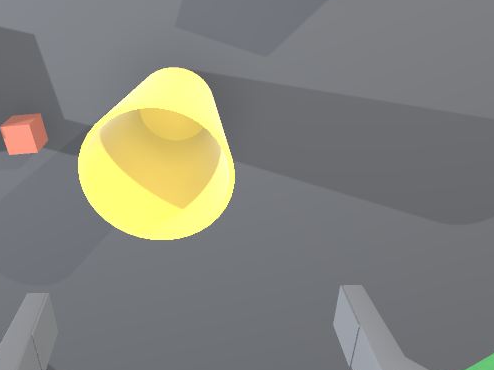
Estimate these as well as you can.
<question>For alignment with the spot at (277,72), is a rightward move of the end effector required? (Y/N)</question>
<answer>Y.</answer>
<question>Fingertips: closer than 400 millimetres to the cup seen at (159,159)? (Y/N)</question>
<answer>Y.</answer>
<question>How should I move — left/right, up/down — so the gripper aims at the spot at (133,8) (mm)?</question>
<answer>Left: 39 millimetres and up: 74 millimetres.</answer>
